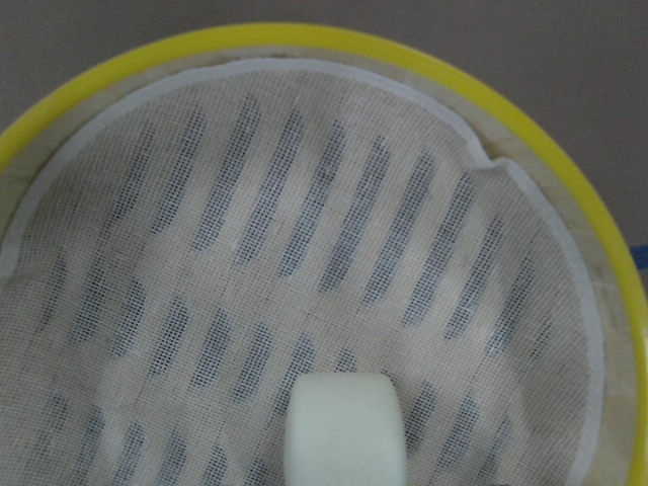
estimated depth of the spot at <405, 316> - 165 millimeters
the spot at <204, 380> camera range - 168 millimeters
the spot at <69, 275> or the spot at <535, 170> farther away - The spot at <69, 275>
estimated depth of the spot at <10, 86> - 185 millimeters
real distance the spot at <46, 433> to the spot at <405, 316> - 133 millimeters
